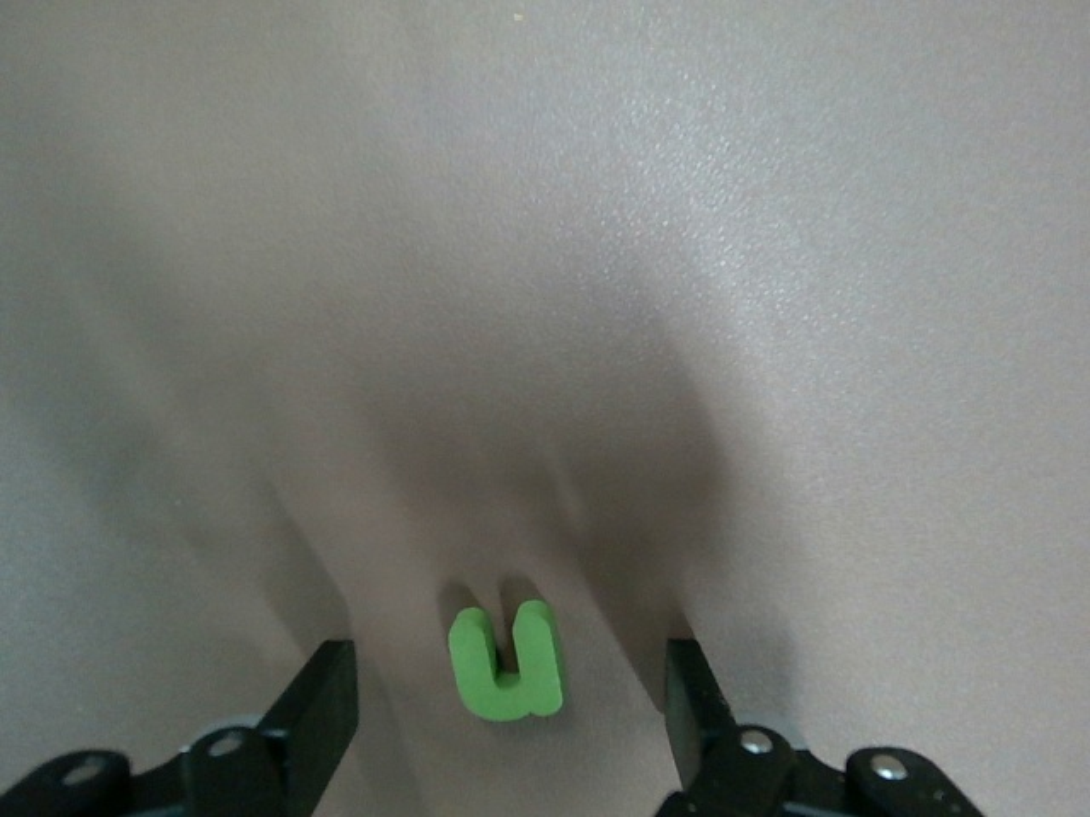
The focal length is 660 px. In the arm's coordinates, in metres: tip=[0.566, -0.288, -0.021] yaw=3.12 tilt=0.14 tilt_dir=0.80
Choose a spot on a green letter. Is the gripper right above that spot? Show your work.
Green letter: pixel (504, 695)
Spot straight below the gripper: (508, 665)
Gap right in the image ≈ 0.002 m
Gap up in the image ≈ 0.001 m
Image right, in the arm's axes = (cos(yaw), sin(yaw)) = (cos(3.12), sin(3.12)) = (-1.000, 0.022)
Image up, in the arm's axes = (-sin(yaw), cos(yaw)) = (-0.022, -1.000)
Move = gap right × image right + gap up × image up = 0.002 × (-1.000, 0.022) + 0.001 × (-0.022, -1.000) = (-0.002, -0.001) m
Goal = tip + move = (0.566, -0.288) + (-0.002, -0.001) = (0.564, -0.289) m
Length of the move = √((-0.002)² + (-0.001)²) = 0.002 m
Lined up (within 0.02 m)? 0.002 < 0.02, so yes
